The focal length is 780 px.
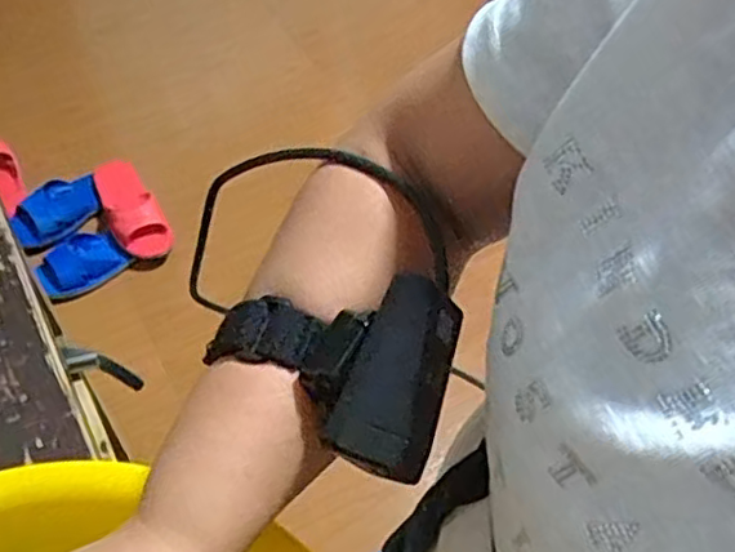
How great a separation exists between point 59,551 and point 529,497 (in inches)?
8.83

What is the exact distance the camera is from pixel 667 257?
0.203m

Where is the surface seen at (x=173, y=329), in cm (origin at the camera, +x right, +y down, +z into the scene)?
(-33.9, 9.4, 136.6)

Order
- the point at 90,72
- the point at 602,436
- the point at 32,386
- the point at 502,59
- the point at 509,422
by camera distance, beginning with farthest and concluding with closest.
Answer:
the point at 90,72, the point at 32,386, the point at 502,59, the point at 509,422, the point at 602,436

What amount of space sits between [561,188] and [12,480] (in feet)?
0.871

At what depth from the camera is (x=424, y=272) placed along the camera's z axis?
29.8 centimetres

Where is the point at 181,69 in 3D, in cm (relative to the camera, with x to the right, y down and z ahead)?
(-41.6, -46.2, 174.3)

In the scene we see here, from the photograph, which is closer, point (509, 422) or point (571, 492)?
point (571, 492)

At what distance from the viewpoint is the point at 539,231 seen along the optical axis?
0.798ft

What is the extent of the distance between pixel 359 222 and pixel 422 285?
42 millimetres

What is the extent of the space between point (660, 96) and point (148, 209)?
4.292 feet

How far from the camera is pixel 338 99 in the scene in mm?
1867

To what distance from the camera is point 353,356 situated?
0.280m

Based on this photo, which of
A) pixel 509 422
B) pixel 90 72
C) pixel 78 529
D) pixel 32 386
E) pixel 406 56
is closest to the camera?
pixel 509 422

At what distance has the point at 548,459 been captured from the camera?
22.6 cm

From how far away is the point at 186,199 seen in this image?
1.490 m

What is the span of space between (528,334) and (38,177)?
1474mm

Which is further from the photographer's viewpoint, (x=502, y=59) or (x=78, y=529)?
(x=78, y=529)

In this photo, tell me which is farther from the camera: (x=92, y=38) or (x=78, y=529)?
(x=92, y=38)

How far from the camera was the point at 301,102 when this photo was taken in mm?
1832

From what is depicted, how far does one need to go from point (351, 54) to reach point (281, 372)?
1.680 metres

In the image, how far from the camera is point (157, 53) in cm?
175.0

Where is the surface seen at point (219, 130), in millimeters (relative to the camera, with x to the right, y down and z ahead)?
(-329, -323, 1739)
